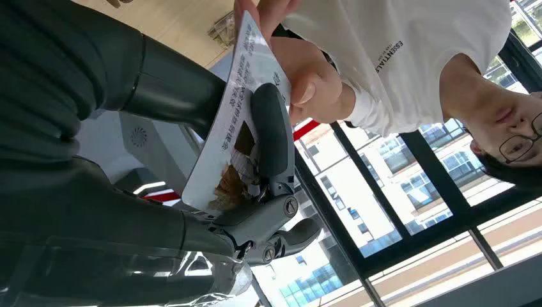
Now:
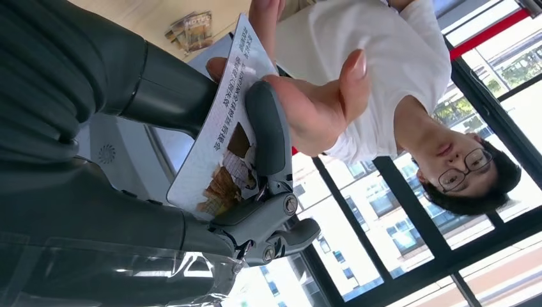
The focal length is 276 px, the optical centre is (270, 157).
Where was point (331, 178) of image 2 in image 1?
[346, 137]
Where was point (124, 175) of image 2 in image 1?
[157, 156]
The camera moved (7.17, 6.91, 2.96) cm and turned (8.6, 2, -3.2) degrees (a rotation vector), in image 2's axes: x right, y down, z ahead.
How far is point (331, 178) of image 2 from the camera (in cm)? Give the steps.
Same point in image 1: (346, 137)
Lens distortion: small
Corrected for the turn = (346, 137) rotated by (-8.6, -2, 3.2) degrees = (336, 182)
Disparity in x = 336 − 331 = 5 px, too small to triangulate
Estimated depth ≈ 308.1 cm
